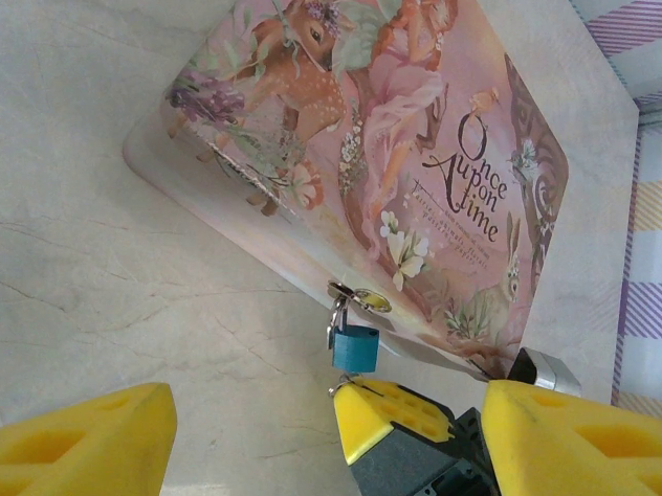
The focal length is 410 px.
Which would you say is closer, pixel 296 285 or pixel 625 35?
pixel 296 285

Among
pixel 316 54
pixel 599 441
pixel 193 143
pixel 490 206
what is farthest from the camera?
pixel 490 206

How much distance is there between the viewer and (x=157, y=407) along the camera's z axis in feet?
0.276

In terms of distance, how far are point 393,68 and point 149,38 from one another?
12.4cm

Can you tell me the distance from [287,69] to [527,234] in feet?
0.627

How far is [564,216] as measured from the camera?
1.620 feet

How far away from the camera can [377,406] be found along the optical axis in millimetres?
226

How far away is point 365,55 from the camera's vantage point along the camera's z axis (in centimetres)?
18.0

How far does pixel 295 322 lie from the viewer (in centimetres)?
25.7

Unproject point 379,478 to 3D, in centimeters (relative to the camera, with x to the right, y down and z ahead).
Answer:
(2.6, 12.2, 21.7)

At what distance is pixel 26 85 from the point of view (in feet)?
0.568

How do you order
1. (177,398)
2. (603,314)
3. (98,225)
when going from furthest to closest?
(603,314)
(177,398)
(98,225)

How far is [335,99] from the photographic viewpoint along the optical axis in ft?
0.555

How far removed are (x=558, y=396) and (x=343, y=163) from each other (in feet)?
0.388

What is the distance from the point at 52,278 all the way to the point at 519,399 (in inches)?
7.40

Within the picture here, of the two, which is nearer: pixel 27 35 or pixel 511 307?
pixel 27 35

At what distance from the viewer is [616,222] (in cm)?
60.4

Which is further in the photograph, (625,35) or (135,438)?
(625,35)

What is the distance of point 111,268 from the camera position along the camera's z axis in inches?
7.59

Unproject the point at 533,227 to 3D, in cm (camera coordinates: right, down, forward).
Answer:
(13.3, -1.3, 27.1)

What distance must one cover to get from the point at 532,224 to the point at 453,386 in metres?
0.162

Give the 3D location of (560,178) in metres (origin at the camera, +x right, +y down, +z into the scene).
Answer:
(0.166, -0.050, 0.297)

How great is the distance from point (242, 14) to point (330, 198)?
2.88 inches
